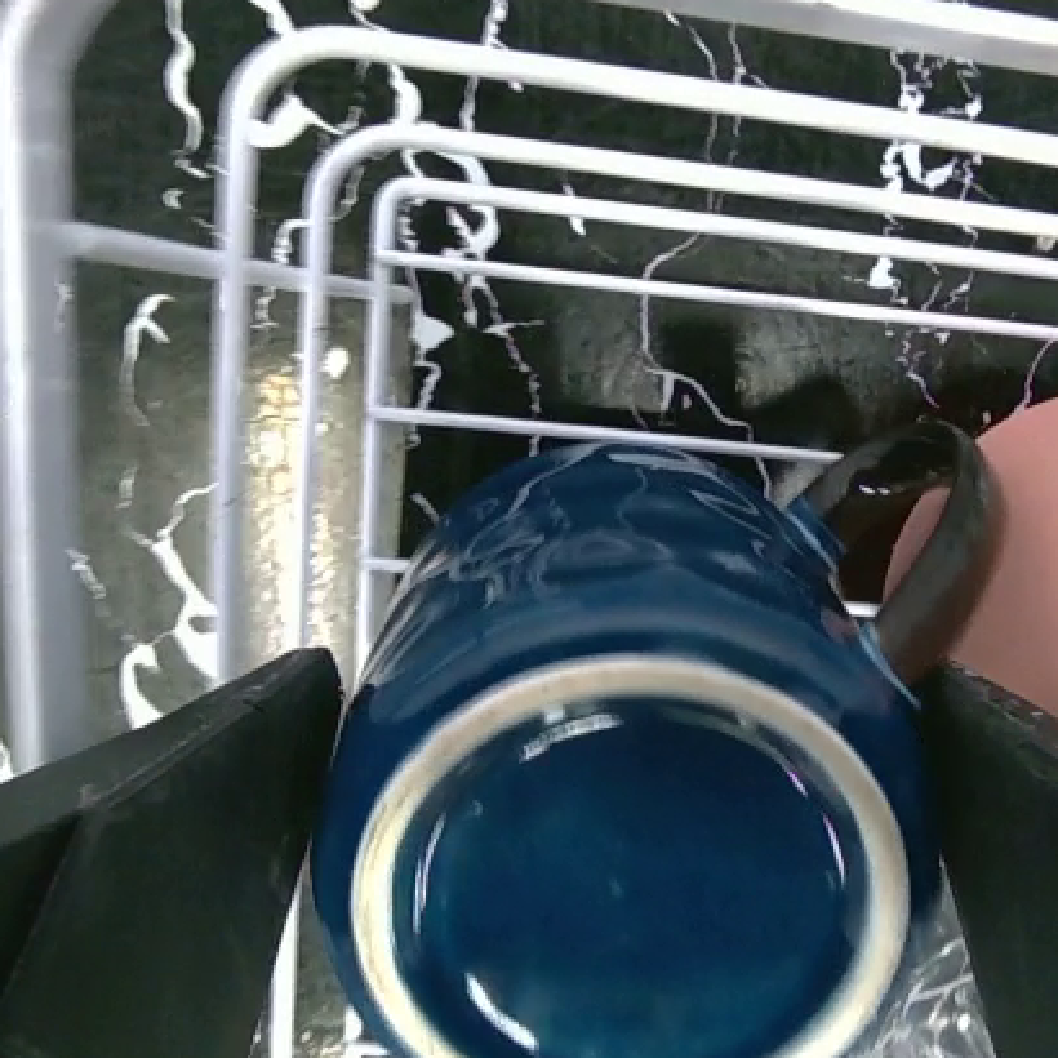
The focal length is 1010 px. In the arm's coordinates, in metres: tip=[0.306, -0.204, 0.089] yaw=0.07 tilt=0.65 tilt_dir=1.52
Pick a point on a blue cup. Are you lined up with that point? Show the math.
Blue cup: pixel (623, 855)
Spot straight below the gripper: (623, 679)
Offset right in the image ≈ -0.003 m
Offset up in the image ≈ -0.010 m
Image right, in the arm's axes = (cos(yaw), sin(yaw)) = (cos(0.07), sin(0.07)) = (0.998, 0.070)
Image up, in the arm's axes = (-sin(yaw), cos(yaw)) = (-0.070, 0.998)
Move = offset right × image right + offset up × image up = -0.003 × (0.998, 0.070) + (-0.010) × (-0.070, 0.998) = (-0.002, -0.010) m
Goal = tip + move = (0.306, -0.204) + (-0.002, -0.010) = (0.304, -0.214) m
Distance to move = √((-0.002)² + (-0.010)²) = 0.010 m
Lined up (within 0.02 m)? 0.010 < 0.02, so yes
